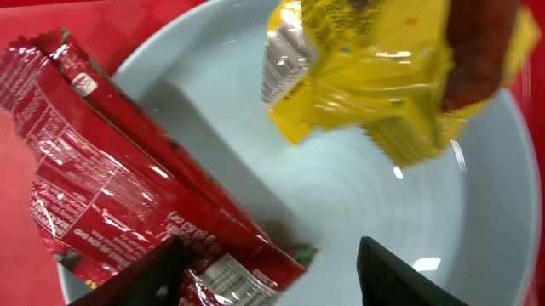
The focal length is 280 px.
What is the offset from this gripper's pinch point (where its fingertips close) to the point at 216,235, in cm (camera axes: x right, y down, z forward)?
(-1.8, -0.6, -0.3)

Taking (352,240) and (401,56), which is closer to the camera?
(401,56)

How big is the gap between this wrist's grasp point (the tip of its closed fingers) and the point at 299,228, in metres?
0.03

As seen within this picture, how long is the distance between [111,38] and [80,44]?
0.01m

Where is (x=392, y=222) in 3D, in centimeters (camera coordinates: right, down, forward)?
(5.5, 3.2, 12.7)

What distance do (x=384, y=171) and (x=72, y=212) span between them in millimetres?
120

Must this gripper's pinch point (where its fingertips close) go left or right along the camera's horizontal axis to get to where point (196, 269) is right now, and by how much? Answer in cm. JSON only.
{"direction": "left", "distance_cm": 2.5}

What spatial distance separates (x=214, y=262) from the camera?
9.3cm

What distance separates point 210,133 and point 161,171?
0.095ft

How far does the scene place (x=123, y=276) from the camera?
0.07 metres

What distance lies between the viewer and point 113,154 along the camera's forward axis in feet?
0.28

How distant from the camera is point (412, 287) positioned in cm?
6.1

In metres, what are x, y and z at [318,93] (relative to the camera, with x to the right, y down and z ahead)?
(0.013, -0.017, 0.078)

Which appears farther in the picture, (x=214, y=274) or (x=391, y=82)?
(x=214, y=274)

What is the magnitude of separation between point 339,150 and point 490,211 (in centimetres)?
7.6

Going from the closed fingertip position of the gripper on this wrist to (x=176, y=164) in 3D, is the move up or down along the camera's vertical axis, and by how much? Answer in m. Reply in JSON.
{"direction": "up", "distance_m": 0.030}

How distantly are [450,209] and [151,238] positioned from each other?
0.426 feet

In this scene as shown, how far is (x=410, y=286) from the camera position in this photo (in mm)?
62

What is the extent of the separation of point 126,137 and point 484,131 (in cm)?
14.4

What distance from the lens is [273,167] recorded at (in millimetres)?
117

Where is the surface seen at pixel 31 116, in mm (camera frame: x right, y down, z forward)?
(-74, -11, 84)

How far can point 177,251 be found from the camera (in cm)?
8.9

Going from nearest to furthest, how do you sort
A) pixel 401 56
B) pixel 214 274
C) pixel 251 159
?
pixel 401 56 → pixel 214 274 → pixel 251 159

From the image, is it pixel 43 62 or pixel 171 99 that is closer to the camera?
pixel 43 62

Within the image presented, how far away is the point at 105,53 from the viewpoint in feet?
0.35

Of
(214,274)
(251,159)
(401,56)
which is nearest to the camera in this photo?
(401,56)

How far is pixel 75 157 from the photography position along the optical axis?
0.276 feet
